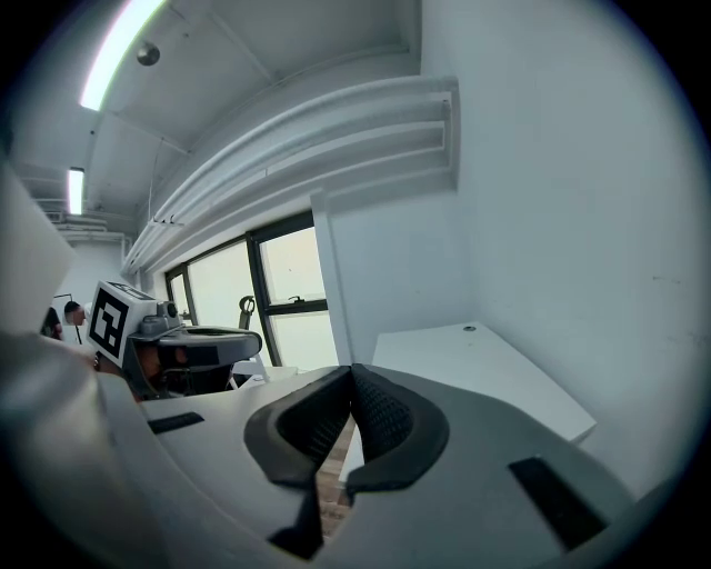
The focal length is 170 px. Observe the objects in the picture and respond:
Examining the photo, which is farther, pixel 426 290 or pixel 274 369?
pixel 274 369

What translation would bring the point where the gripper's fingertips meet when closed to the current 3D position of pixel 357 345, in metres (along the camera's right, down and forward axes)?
(0.020, 0.426, 1.116)

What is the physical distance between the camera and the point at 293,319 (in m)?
1.665

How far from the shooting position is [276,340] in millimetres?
1724

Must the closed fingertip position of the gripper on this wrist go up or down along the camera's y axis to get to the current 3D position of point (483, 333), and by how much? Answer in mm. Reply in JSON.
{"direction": "down", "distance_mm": 203}

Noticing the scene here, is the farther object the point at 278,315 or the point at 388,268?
the point at 278,315

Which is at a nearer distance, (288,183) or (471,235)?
(471,235)

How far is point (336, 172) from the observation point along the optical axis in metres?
1.137

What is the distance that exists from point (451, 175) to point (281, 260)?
1649mm

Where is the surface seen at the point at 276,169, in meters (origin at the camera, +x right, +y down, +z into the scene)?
(-0.600, -0.849, 1.064)

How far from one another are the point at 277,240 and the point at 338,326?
108.3 cm

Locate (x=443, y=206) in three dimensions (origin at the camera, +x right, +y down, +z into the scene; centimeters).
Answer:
(59.4, -50.9, 100.2)

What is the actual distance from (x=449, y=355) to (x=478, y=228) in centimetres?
69.5

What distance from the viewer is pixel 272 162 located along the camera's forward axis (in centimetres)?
94.1

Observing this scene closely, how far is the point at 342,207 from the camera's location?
1151mm

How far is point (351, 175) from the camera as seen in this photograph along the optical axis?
111.5 centimetres

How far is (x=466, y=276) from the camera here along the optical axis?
1.012 metres

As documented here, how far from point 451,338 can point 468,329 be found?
0.132 m

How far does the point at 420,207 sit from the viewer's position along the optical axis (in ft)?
3.403

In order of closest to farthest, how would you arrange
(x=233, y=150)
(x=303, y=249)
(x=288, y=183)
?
(x=233, y=150)
(x=288, y=183)
(x=303, y=249)

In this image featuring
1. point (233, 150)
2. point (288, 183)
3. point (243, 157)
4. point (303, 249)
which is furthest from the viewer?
point (303, 249)

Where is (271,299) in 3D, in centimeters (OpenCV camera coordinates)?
(-91.1, 19.4, 171.1)

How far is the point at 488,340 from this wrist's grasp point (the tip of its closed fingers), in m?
0.823

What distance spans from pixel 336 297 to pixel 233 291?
58.58 inches

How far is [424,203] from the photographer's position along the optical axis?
1029 millimetres

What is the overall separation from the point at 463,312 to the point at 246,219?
1924 millimetres

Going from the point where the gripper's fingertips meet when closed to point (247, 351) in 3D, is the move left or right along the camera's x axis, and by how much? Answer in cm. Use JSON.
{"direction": "left", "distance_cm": 10.3}
